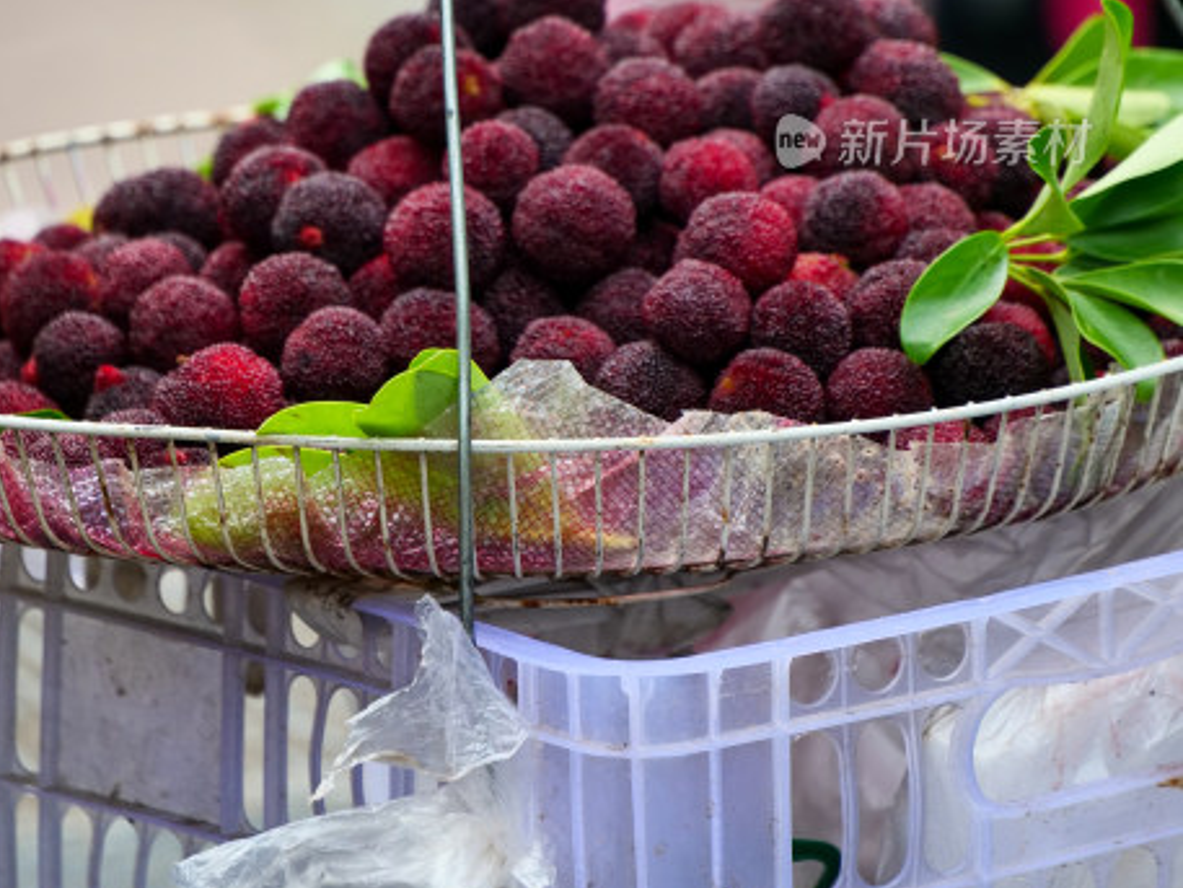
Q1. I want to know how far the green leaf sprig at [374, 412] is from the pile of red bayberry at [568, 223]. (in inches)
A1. The distance of the green leaf sprig at [374, 412] from the pile of red bayberry at [568, 223] is about 3.2 in.

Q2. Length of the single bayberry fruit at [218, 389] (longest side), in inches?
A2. The longest side of the single bayberry fruit at [218, 389] is approximately 1.2 in.

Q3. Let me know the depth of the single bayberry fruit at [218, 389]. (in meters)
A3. The single bayberry fruit at [218, 389] appears at a camera distance of 0.780 m.

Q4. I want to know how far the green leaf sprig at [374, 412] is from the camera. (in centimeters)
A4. From where the picture was taken, the green leaf sprig at [374, 412] is about 75.5 cm away.

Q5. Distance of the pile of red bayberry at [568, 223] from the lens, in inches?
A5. In this image, the depth of the pile of red bayberry at [568, 223] is roughly 31.9 in.

